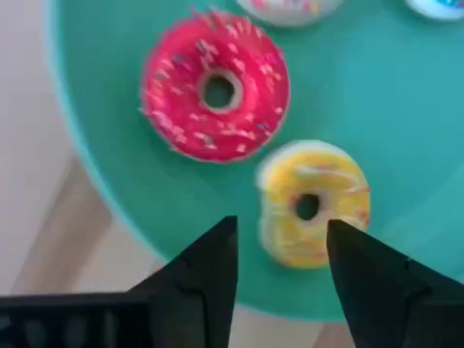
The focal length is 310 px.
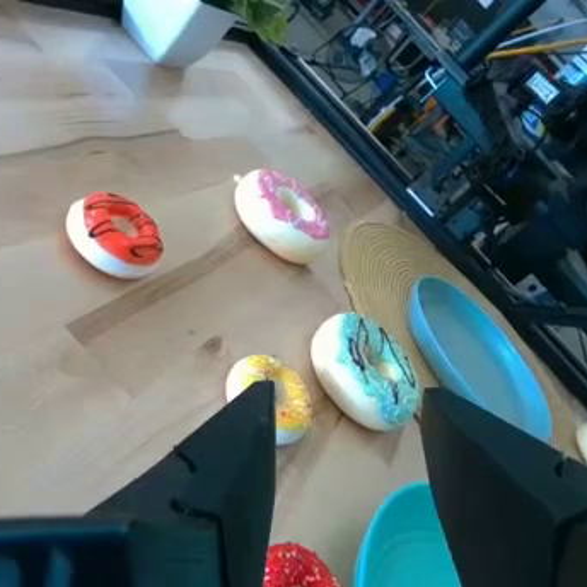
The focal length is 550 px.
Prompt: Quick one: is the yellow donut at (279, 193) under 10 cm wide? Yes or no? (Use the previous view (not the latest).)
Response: Yes

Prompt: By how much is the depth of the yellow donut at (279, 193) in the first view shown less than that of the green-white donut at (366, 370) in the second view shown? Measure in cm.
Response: 22.5 cm

